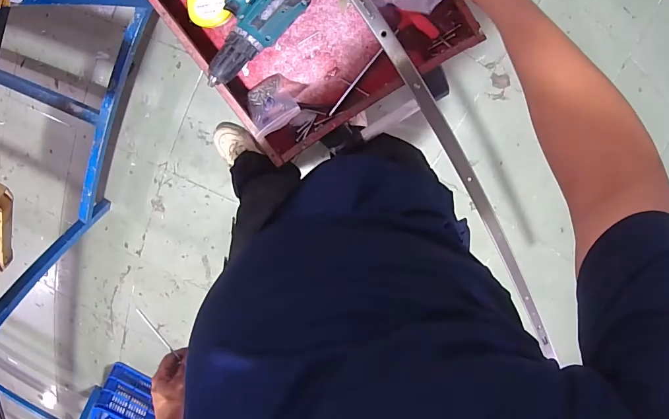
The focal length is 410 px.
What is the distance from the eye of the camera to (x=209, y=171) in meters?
1.347

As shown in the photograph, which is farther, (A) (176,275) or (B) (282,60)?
(A) (176,275)

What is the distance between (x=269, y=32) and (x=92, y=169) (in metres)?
0.938

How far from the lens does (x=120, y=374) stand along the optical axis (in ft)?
5.430

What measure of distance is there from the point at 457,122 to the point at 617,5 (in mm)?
799

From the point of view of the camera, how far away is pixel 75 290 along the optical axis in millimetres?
1552

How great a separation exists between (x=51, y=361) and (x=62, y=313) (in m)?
0.461

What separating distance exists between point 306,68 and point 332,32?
6.7cm

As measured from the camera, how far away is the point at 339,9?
0.556 meters

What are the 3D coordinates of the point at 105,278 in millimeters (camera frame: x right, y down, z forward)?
(-987, 262, 1524)

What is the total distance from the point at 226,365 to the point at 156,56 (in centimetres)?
123.1

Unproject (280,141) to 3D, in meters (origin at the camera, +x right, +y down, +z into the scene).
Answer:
(-0.082, -0.102, 0.605)

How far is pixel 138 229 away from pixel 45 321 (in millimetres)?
921

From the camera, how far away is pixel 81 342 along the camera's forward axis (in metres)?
1.686

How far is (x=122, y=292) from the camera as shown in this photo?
155.6cm

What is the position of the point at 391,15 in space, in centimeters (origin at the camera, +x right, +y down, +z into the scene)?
(8.0, -29.4, 55.6)

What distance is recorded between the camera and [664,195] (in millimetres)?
225

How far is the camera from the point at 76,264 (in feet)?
4.864

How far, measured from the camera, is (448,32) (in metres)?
0.559
